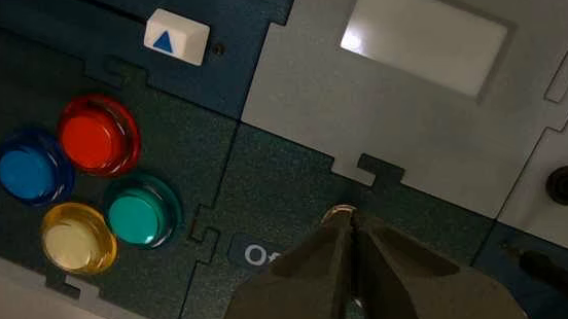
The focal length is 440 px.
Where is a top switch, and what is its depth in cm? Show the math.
Pixel: (176, 35)
Edges: (146, 25), (205, 46)
Span in pixels = sqrt((205 - 146)^2 + (46 - 25)^2) = 63 px
True span ≈ 2.0 cm
Distance = focal length * true span / span in pixels = 440 * 2.0 / 63 = 14.0 cm
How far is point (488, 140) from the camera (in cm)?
15.3
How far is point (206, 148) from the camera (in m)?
0.168
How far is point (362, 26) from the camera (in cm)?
14.9
